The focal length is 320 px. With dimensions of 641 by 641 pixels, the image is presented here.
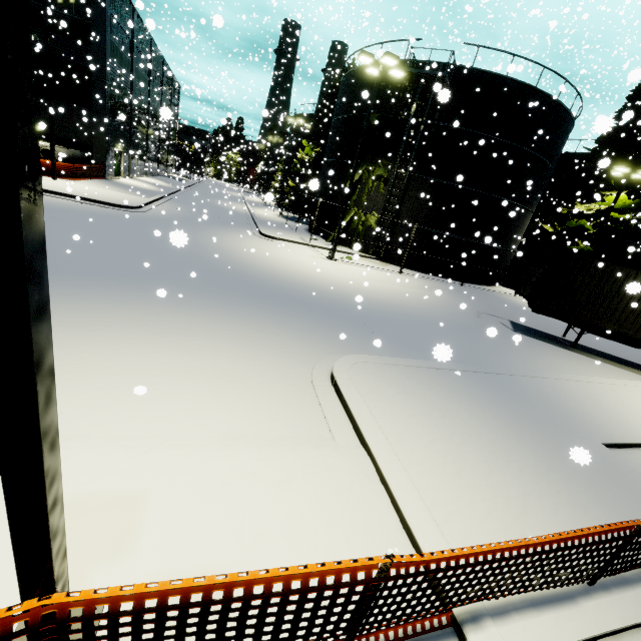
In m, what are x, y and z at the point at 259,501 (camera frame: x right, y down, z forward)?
(-0.70, 2.10, 3.72)

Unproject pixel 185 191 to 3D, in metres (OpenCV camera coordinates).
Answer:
(-15.71, -15.01, 37.38)

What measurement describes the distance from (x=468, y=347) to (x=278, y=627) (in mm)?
10296

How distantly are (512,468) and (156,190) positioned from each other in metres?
37.2

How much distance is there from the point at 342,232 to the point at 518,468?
21.6 m

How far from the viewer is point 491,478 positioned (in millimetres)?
4824

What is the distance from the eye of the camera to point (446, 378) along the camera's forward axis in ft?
25.1

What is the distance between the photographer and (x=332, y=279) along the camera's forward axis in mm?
15086

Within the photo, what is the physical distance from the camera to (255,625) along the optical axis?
2.17 meters

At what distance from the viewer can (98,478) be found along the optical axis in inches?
138

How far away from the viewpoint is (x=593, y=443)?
257 inches

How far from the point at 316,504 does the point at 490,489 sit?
2.59 meters

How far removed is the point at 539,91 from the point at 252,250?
2115cm

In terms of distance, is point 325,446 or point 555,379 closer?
point 325,446

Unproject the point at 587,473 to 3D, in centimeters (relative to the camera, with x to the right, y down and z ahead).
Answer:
(460, 263, 553)

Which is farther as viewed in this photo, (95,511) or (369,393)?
(369,393)

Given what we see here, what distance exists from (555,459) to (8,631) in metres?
7.09

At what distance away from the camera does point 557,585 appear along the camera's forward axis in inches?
134

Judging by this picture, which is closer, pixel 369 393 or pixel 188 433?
pixel 188 433

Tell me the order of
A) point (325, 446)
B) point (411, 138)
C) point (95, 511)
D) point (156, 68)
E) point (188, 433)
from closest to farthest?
point (95, 511)
point (188, 433)
point (325, 446)
point (411, 138)
point (156, 68)

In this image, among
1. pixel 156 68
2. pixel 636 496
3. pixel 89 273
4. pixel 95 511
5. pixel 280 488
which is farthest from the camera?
pixel 156 68

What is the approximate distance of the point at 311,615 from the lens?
226cm

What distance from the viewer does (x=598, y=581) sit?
367 cm
